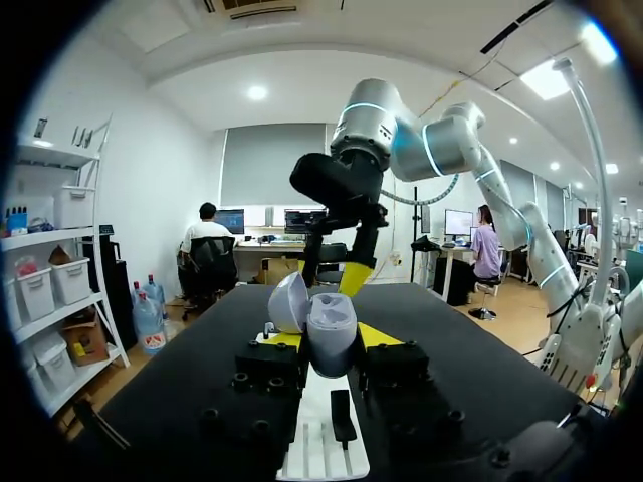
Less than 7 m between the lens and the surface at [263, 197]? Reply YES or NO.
YES
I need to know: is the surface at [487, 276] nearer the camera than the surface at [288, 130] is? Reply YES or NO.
YES
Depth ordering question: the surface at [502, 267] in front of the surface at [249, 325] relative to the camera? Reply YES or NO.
NO
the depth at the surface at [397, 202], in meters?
3.01
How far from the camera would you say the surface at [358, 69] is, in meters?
1.53
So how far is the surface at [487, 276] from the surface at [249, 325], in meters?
2.28
